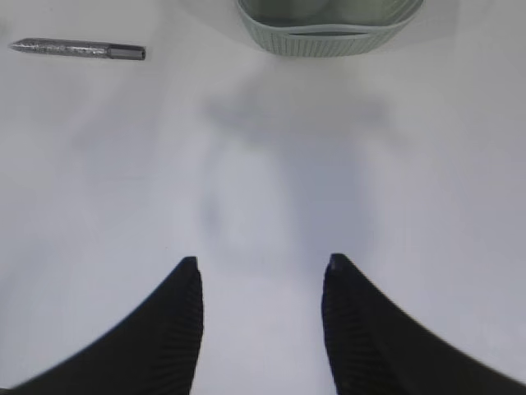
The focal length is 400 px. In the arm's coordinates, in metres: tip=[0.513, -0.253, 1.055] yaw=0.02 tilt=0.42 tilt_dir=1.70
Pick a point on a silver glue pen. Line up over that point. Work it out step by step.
Silver glue pen: at (31, 45)
Going straight down, the gripper lands at: (268, 204)
Error right in the picture ≈ -0.229 m
Error up in the picture ≈ 0.154 m
Picture right, in the arm's axes = (cos(yaw), sin(yaw)) = (cos(0.02), sin(0.02)) = (1.000, 0.020)
Picture up, in the arm's axes = (-sin(yaw), cos(yaw)) = (-0.020, 1.000)
Move = error right × picture right + error up × picture up = -0.229 × (1.000, 0.020) + 0.154 × (-0.020, 1.000) = (-0.232, 0.149) m
Goal = tip + move = (0.513, -0.253) + (-0.232, 0.149) = (0.281, -0.104) m
Distance to move = √((-0.232)² + 0.149²) = 0.276 m
Lined up before the move (within 0.02 m)? 0.276 ≥ 0.02, so no
